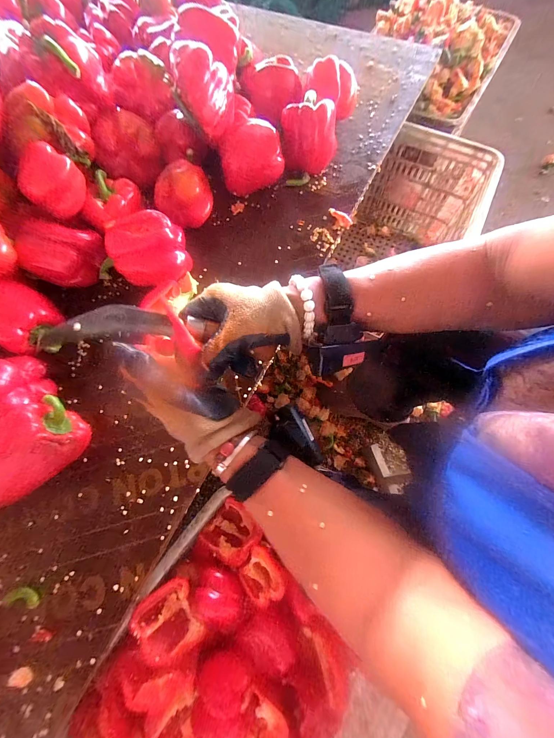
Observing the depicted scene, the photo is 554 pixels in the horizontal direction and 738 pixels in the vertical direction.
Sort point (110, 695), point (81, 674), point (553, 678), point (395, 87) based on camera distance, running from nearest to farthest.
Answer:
point (553, 678) < point (81, 674) < point (110, 695) < point (395, 87)

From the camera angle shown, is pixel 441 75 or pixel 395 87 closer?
pixel 395 87

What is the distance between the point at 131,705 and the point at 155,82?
0.872 m

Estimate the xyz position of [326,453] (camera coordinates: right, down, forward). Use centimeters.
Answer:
(12.4, 21.3, 70.7)

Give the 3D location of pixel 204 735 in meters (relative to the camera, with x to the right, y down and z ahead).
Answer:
(-0.093, 0.476, 0.366)

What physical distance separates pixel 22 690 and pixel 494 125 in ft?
7.001

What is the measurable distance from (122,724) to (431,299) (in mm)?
629

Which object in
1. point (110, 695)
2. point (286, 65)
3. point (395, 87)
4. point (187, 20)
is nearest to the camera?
point (110, 695)

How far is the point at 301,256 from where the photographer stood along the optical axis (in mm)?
447

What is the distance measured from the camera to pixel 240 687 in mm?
387

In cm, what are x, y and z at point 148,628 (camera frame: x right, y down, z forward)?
(-17.7, 35.7, 38.7)

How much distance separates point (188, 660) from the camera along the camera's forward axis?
15.33 inches

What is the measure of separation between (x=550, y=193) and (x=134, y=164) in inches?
49.30

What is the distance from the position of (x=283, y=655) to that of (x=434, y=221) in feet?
3.378

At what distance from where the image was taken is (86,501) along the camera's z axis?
355 mm

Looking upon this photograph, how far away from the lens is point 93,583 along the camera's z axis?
1.062 ft

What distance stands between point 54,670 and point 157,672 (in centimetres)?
13.2

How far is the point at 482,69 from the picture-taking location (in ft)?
2.233

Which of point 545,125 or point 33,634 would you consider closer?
point 33,634

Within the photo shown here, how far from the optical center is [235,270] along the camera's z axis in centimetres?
44.8

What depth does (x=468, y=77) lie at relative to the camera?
2.183 feet

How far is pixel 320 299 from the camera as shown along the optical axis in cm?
26.8

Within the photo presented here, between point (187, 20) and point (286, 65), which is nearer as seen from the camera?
point (187, 20)
